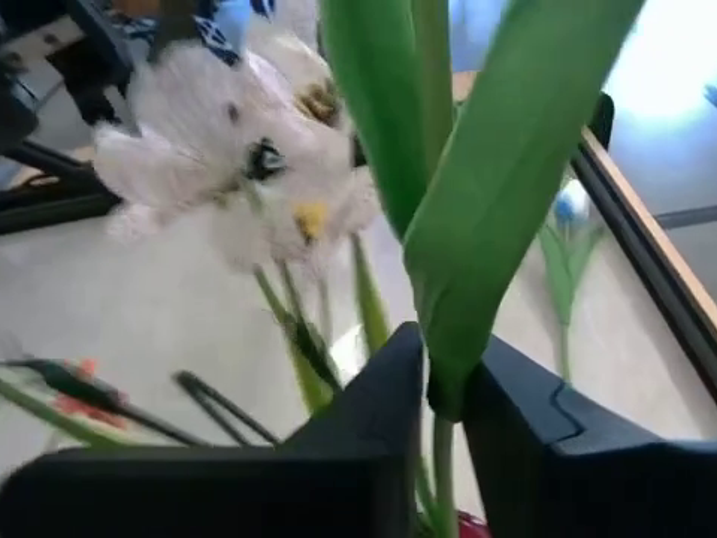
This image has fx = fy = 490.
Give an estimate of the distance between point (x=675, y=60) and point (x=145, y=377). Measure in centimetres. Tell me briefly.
Point (x=675, y=60) and point (x=145, y=377) sit about 257.7 cm from each other.
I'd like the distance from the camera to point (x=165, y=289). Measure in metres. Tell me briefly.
Looking through the camera, point (x=165, y=289) is about 0.494 m away.
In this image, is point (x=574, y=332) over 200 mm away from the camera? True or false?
True
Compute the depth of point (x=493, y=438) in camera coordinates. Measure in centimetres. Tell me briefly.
The camera is separated from point (x=493, y=438) by 7.9 cm.
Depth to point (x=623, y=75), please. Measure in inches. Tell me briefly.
From the lens, point (x=623, y=75) is about 82.9 in away.
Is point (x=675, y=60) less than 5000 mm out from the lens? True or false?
True
